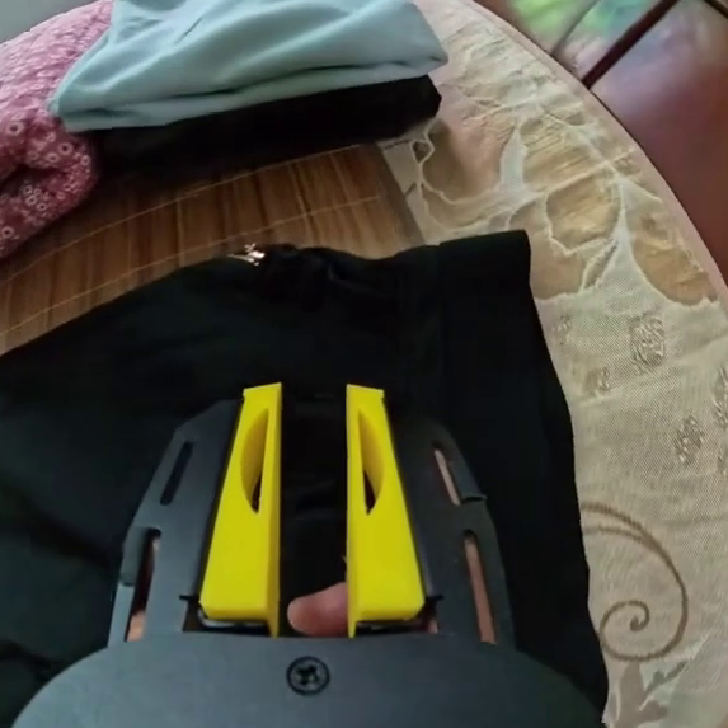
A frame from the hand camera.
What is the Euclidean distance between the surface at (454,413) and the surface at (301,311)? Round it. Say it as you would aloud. Twelve centimetres.
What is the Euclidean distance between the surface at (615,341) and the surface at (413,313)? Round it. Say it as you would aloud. Thirteen centimetres.
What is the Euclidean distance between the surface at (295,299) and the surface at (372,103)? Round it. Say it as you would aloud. Nineteen centimetres.
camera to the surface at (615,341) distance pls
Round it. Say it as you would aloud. Twenty centimetres.
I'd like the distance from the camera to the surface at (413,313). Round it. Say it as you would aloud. Twenty-four centimetres.
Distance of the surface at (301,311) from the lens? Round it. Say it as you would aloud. Twenty-four centimetres.
